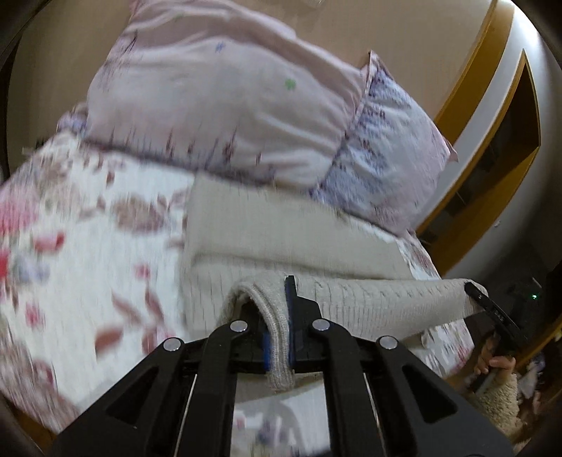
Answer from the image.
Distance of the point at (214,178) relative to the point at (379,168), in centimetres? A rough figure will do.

Best guess: 38 centimetres.

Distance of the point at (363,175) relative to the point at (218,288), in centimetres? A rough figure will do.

Best guess: 41 centimetres.

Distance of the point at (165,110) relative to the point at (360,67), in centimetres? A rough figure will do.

Best guess: 43 centimetres.

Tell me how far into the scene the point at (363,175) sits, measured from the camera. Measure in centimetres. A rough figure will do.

48 centimetres, roughly.

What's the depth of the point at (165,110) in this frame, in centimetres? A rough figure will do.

Somewhere near 25 centimetres.

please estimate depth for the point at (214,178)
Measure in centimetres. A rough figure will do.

It's about 35 centimetres away.

